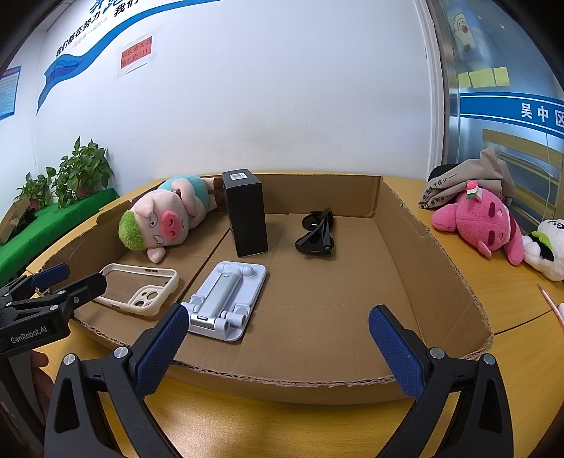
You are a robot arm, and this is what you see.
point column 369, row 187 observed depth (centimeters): 35.8
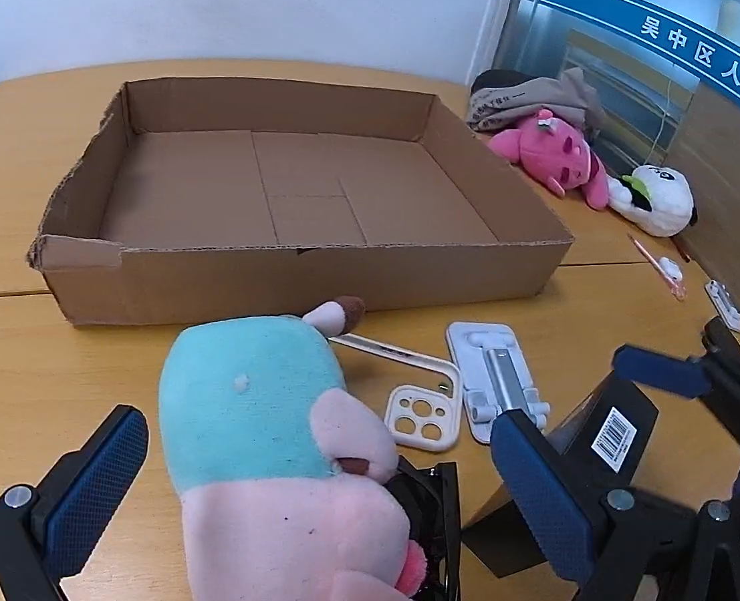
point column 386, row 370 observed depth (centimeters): 29.7
